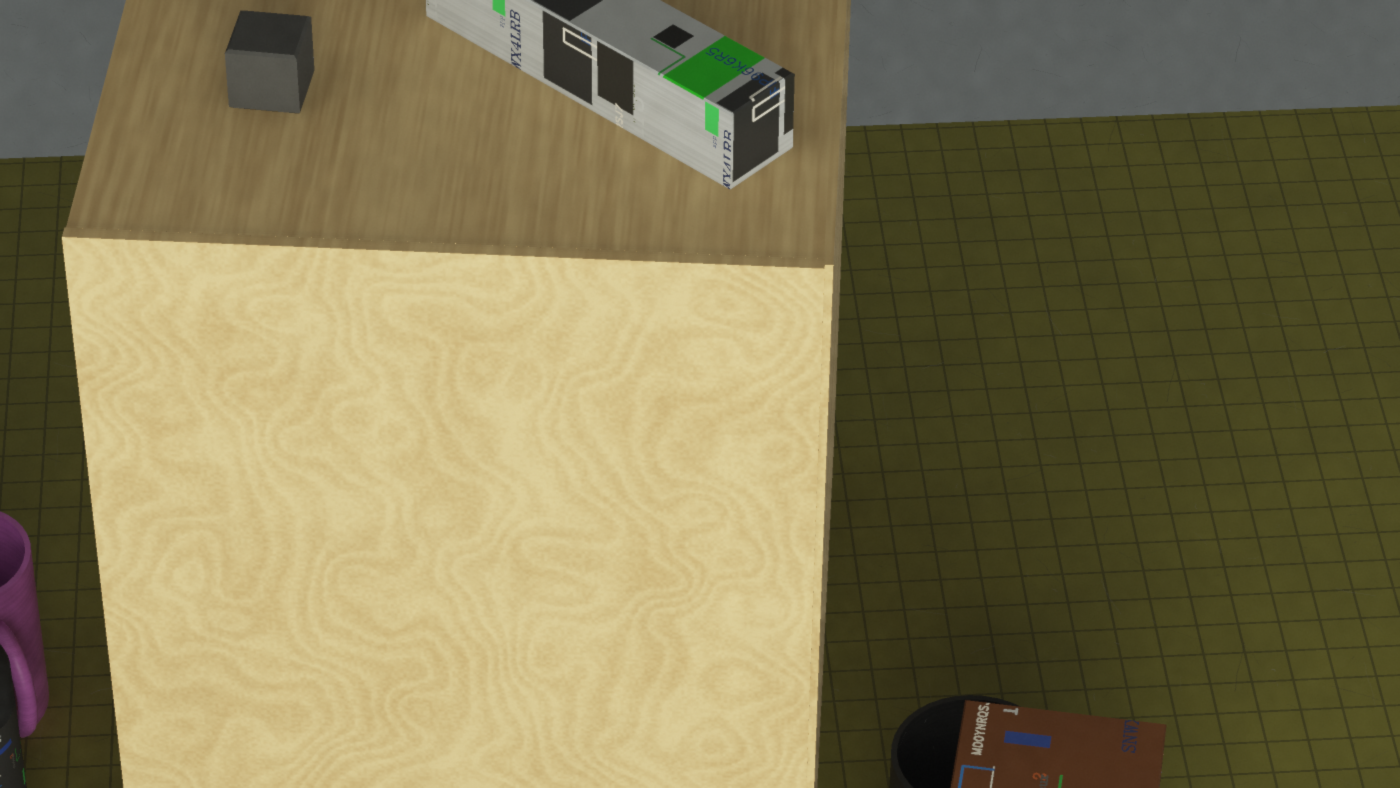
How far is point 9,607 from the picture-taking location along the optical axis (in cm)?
224.8

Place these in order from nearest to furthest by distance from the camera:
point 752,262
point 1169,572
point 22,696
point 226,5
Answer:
1. point 752,262
2. point 226,5
3. point 22,696
4. point 1169,572

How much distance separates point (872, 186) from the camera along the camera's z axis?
2.668m

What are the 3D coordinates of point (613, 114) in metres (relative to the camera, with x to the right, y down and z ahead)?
(-0.037, -0.120, 1.867)

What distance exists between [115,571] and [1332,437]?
2.757 ft

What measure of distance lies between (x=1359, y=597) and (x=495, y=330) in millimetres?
736

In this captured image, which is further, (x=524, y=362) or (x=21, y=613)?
(x=21, y=613)

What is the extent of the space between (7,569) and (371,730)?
0.387 metres

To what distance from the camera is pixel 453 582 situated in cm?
192.5

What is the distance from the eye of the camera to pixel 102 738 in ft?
7.566

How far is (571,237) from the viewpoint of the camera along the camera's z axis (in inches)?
71.33

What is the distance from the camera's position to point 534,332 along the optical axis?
1.828m

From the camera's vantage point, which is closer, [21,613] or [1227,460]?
[21,613]

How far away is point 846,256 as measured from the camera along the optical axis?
2616 millimetres

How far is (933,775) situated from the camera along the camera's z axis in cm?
223.8

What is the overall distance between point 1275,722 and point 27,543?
2.183 feet

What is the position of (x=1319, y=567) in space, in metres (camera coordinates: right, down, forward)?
(0.343, 0.096, 2.414)
